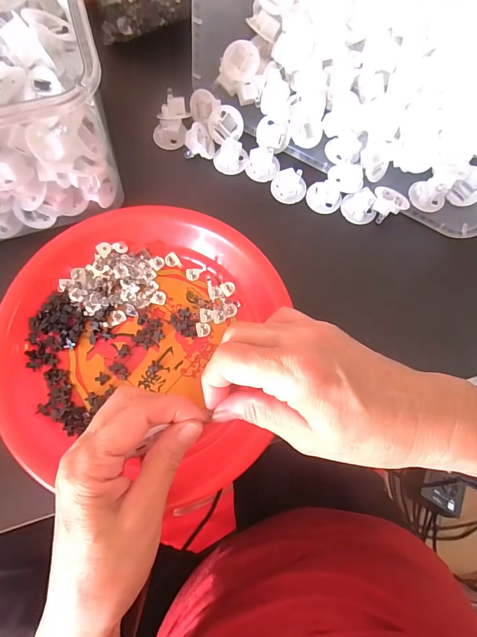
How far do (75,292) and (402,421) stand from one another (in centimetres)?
26.2

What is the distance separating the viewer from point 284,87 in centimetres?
32.5

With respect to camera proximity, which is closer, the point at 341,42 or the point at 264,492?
the point at 341,42

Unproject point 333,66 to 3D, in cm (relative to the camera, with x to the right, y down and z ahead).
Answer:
(8.5, -22.6, 31.5)

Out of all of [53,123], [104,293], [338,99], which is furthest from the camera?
[338,99]

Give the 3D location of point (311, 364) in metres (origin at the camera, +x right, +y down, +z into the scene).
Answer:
(0.035, 0.022, 0.167)

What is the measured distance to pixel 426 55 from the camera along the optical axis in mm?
293

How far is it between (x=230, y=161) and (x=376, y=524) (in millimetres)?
393

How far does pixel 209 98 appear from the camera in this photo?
33.1 centimetres

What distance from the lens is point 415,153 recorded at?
319mm

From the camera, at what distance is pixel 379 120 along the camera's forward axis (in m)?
0.33

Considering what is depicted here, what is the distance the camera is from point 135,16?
1.152 feet

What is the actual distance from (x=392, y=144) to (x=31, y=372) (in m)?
0.37

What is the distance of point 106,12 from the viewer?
353mm

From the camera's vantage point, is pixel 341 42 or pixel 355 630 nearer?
pixel 355 630

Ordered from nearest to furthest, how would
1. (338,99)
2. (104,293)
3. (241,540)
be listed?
(104,293)
(338,99)
(241,540)

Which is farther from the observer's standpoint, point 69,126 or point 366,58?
point 366,58

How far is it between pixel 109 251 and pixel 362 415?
0.788ft

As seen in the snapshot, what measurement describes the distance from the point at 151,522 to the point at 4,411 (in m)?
0.15

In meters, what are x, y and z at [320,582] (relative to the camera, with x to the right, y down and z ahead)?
(0.066, 0.213, 0.283)

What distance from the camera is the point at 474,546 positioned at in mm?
638

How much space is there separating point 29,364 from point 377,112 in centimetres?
37.5

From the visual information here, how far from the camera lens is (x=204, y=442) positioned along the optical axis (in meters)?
0.27
